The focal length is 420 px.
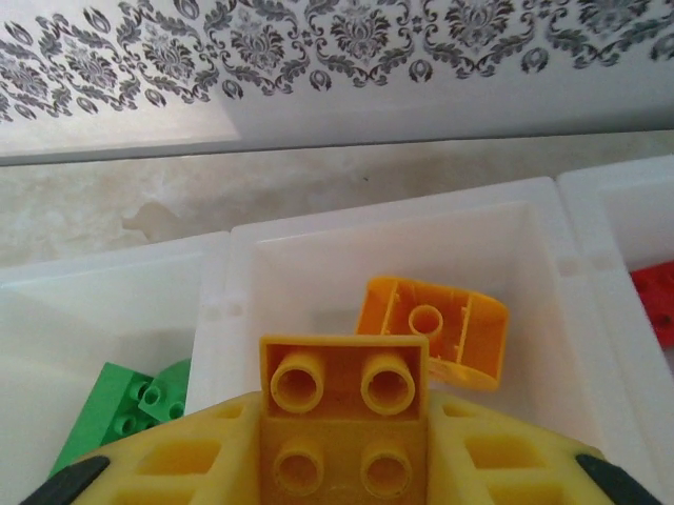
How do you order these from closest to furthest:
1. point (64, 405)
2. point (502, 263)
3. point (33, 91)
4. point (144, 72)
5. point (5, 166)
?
point (502, 263), point (64, 405), point (144, 72), point (33, 91), point (5, 166)

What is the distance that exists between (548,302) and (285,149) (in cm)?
21.4

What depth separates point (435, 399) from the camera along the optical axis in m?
0.085

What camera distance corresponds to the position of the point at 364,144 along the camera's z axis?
28.5cm

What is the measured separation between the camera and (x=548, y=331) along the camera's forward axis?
13.5 cm

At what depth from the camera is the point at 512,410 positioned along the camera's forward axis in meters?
0.173

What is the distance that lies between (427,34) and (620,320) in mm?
169

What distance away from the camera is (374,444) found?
0.253 ft

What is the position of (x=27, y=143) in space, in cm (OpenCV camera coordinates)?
(-26.2, -9.6, 34.7)

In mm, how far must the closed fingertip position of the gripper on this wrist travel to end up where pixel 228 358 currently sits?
61

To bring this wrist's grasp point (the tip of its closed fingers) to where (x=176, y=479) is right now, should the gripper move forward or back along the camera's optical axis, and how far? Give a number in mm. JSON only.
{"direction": "back", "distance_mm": 35}

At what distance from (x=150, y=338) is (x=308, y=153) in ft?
0.503

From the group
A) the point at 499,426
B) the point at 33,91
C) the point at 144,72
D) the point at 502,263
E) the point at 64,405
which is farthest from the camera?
the point at 33,91

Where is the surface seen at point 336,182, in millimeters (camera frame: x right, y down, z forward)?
(0, -47, 265)

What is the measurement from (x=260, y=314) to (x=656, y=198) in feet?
0.469

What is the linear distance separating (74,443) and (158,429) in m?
0.156

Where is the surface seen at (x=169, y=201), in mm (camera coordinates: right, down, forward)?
(-119, -39, 293)

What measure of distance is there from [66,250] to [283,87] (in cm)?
19.4

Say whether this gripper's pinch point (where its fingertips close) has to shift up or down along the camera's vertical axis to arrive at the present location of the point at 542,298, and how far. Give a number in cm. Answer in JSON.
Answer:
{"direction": "up", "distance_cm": 2.2}

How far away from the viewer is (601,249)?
127 mm

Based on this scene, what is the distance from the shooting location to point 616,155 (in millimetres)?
228

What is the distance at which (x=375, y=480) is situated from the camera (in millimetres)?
78

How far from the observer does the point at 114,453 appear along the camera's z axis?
2.53 inches

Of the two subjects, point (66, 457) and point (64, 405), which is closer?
point (66, 457)

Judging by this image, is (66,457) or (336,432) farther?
(66,457)

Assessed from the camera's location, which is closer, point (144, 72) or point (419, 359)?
point (419, 359)

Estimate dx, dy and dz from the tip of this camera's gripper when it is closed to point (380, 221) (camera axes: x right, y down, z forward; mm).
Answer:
(15, -48, 56)
